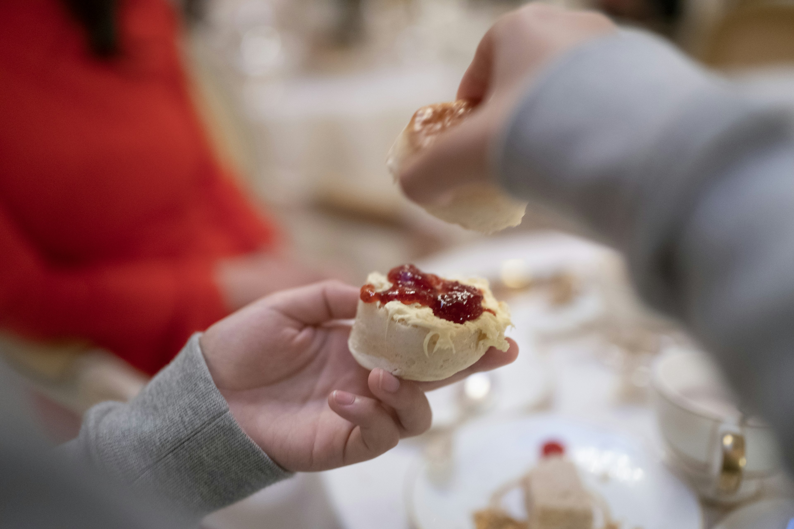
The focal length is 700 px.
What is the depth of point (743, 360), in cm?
20.4
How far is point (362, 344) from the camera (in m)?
0.343
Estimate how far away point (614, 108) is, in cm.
22.2
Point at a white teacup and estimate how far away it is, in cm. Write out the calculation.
Position in the image: (710, 428)
Edge pixels: (662, 355), (751, 495)
Apparent size = √((751 - 662)² + (495 - 355)²) = 166 px
Actual size ≈ 8.5 cm
Depth = focal length × actual size / apparent size = 700 × 8.5 / 166 = 35.8 cm
